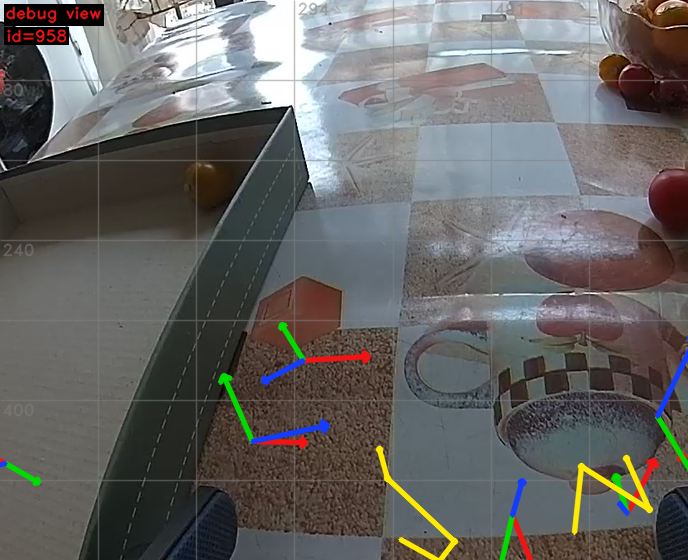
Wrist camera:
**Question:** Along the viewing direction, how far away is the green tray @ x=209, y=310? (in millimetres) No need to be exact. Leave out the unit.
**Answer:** 140

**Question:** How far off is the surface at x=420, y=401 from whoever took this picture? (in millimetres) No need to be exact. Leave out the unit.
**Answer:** 130

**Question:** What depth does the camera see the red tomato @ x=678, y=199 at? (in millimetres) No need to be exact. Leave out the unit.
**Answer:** 146

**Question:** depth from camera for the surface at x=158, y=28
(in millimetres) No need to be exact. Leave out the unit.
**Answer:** 1462

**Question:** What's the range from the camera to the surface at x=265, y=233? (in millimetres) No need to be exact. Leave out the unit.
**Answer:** 175

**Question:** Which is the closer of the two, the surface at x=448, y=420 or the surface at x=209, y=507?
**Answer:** surface at x=209, y=507

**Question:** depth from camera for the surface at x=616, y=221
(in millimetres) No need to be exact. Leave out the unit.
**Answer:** 164

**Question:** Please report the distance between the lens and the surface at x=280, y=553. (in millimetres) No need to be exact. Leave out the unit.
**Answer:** 109

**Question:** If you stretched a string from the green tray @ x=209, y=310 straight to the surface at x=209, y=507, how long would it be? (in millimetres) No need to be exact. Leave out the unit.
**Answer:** 57

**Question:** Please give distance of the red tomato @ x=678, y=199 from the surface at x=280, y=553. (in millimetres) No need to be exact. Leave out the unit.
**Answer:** 165

